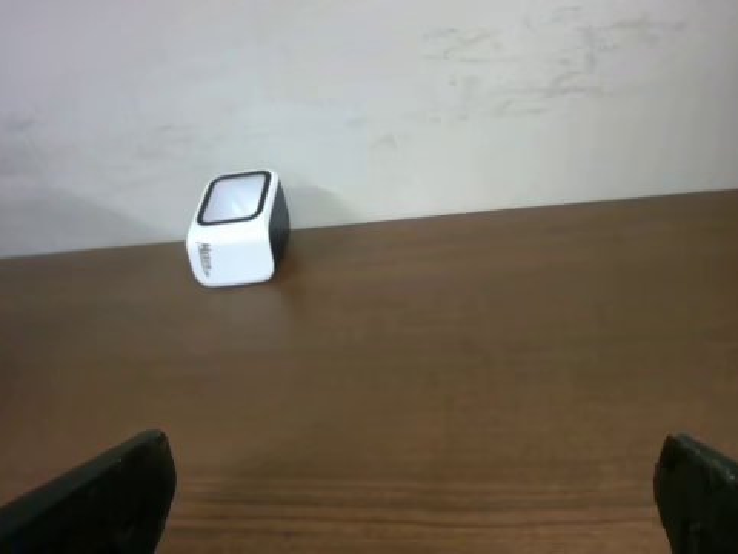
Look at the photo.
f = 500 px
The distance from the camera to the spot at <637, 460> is 27.2 cm.
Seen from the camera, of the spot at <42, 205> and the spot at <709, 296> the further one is the spot at <42, 205>.
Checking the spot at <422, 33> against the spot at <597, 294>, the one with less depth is the spot at <597, 294>.
